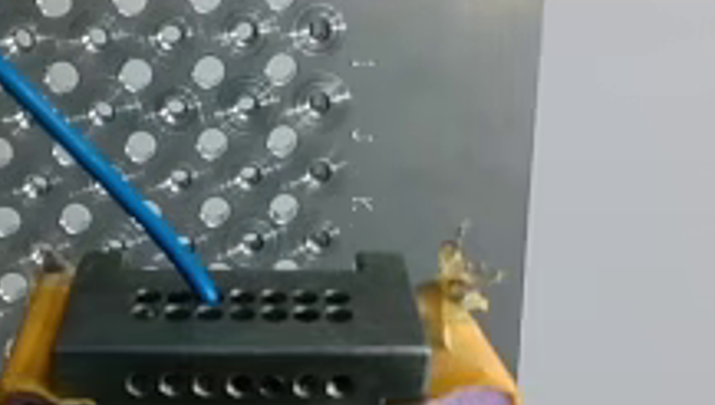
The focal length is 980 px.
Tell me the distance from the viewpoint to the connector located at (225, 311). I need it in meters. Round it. 0.12
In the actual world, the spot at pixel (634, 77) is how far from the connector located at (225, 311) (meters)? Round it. 0.22
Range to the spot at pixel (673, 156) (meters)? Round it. 0.31
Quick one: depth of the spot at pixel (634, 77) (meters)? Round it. 0.30
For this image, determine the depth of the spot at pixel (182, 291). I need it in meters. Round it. 0.12
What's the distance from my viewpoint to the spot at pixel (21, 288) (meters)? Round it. 0.28
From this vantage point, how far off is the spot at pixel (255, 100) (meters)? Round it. 0.28
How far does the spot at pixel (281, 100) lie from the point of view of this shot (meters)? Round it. 0.28
